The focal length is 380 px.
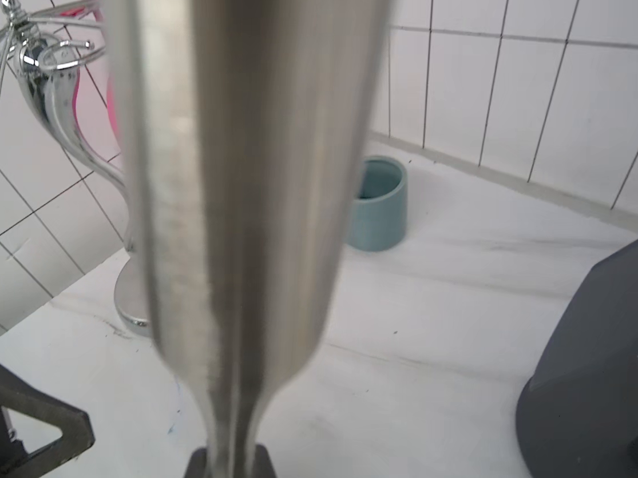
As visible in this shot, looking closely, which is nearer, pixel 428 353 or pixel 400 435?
pixel 400 435

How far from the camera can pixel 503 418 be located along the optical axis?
0.33 m

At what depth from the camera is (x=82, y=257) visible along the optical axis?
0.55 metres

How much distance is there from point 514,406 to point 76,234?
1.872 ft

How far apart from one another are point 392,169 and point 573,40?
0.586 feet

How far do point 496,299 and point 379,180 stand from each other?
15.7 cm

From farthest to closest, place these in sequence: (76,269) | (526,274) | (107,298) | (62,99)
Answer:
(76,269), (107,298), (526,274), (62,99)

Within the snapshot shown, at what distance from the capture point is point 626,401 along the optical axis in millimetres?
328

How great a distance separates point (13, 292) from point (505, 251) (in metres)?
0.65

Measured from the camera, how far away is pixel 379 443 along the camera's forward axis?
1.058ft

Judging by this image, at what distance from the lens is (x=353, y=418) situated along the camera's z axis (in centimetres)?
33.8

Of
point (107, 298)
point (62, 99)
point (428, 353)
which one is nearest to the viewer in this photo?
point (62, 99)

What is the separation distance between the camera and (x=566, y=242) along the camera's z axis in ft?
1.44

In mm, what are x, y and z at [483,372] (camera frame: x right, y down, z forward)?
(129, 104, 356)

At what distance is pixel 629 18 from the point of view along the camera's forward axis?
15.13 inches

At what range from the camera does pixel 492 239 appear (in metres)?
0.45

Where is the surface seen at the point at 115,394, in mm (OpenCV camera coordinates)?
(-219, 158, 372)

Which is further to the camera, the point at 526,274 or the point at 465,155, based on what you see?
the point at 465,155

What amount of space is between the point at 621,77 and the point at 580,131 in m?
0.06

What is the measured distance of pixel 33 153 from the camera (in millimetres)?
442

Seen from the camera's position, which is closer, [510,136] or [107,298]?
[107,298]

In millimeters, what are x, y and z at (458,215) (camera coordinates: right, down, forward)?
(148, -24, 483)

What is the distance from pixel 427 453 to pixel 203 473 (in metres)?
0.28
